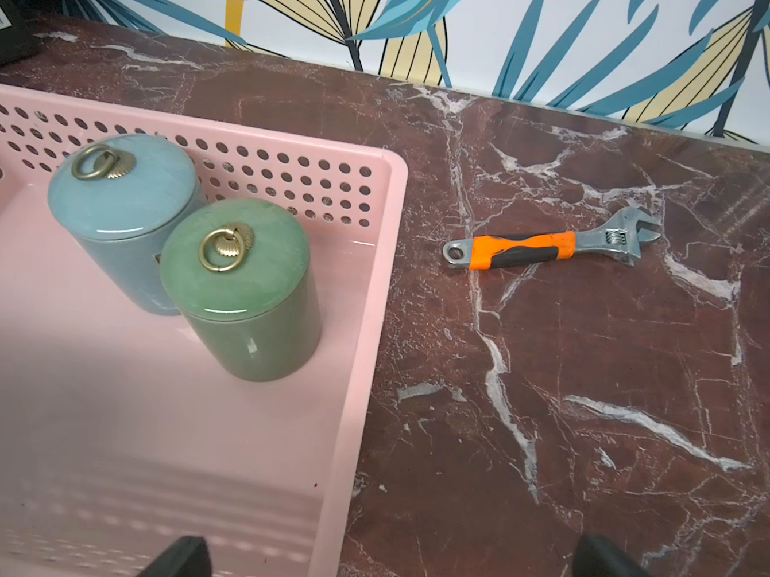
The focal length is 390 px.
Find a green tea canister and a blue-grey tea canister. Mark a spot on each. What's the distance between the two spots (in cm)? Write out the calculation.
Green tea canister: pixel (237, 263), depth ≈ 19.8 cm
Blue-grey tea canister: pixel (124, 191), depth ≈ 21.8 cm
Offset across the image ≈ 8.3 cm
Depth offset = 21.8 - 19.8 = 2.0 cm
Total distance = sqrt(offset across the image^2 + depth offset^2) = sqrt(8.3^2 + 2.0^2) = 8.5 cm
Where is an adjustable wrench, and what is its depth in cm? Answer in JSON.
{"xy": [545, 245], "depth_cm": 32.9}
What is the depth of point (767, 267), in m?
0.354
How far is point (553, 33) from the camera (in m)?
0.415
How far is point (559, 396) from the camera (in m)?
0.284
